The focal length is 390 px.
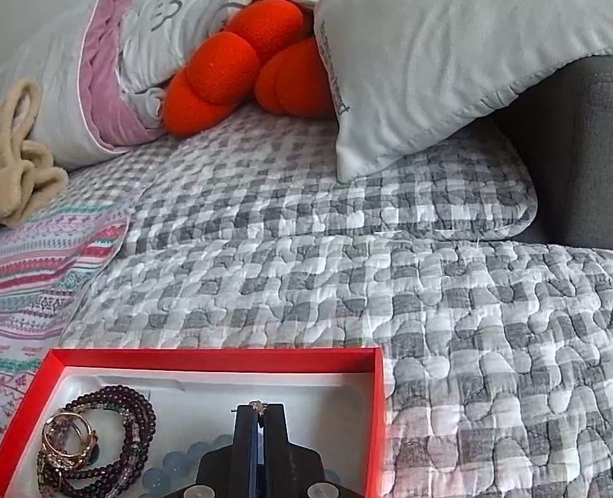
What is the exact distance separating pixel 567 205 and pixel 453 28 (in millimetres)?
164

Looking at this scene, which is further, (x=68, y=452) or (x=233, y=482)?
(x=68, y=452)

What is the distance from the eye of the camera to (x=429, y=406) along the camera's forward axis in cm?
17.3

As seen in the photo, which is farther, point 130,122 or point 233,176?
point 130,122

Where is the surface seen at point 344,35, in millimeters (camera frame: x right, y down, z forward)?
(42, -215, 347)

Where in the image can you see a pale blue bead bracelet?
(156, 483)

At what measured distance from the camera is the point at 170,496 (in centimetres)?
6.7

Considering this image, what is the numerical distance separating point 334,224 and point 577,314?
0.21 m

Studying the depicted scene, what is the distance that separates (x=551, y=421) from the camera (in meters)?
0.15

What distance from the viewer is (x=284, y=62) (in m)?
0.55

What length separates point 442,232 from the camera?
312 millimetres

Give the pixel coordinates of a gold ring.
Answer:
(68, 438)

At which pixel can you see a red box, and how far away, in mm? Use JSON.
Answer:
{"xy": [375, 397], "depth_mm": 122}

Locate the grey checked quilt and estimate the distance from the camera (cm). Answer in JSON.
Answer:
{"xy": [527, 366], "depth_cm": 17.6}

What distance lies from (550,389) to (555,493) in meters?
0.06

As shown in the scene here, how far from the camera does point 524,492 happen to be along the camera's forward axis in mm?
126

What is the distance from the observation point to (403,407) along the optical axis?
0.18 metres

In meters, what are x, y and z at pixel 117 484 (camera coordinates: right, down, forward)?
(-0.078, 0.097, 0.126)

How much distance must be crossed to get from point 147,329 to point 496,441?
0.23 meters

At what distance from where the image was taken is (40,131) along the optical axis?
0.70 meters

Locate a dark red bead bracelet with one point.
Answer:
(140, 423)

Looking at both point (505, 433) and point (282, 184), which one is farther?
point (282, 184)
